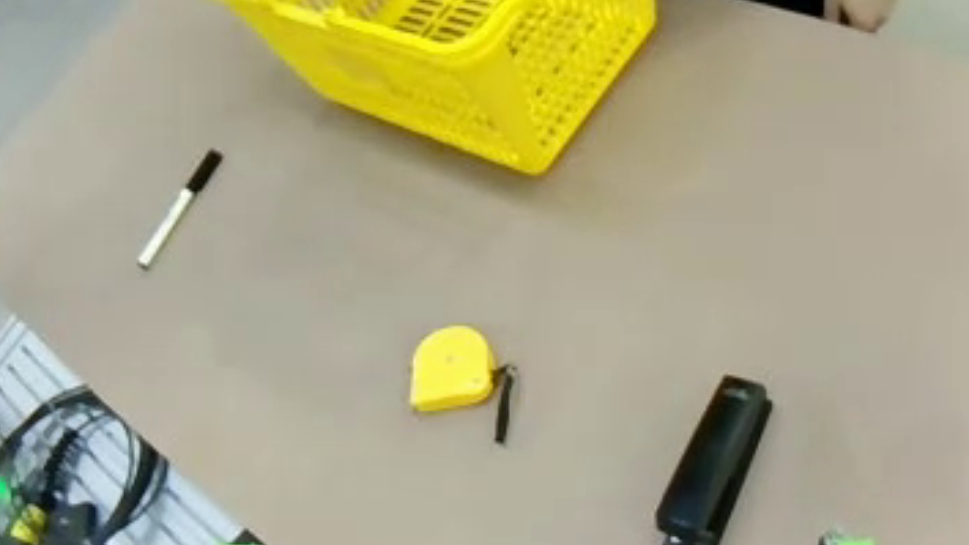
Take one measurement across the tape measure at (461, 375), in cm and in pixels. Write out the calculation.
Physical size ≈ 7.5 cm
Endpoints: (413, 357), (510, 395)
Apparent size = √((510 − 413)² + (395 − 357)²) = 104 px
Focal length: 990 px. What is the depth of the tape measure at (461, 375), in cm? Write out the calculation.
Depth = focal length × physical size / apparent size = 990 × 7.5 / 104 = 71.4 cm
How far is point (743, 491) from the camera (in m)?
0.61
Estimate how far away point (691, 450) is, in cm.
59.5
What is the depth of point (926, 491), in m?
0.57
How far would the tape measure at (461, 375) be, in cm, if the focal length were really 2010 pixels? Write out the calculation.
Depth = focal length × physical size / apparent size = 2010 × 7.5 / 104 = 145.0 cm
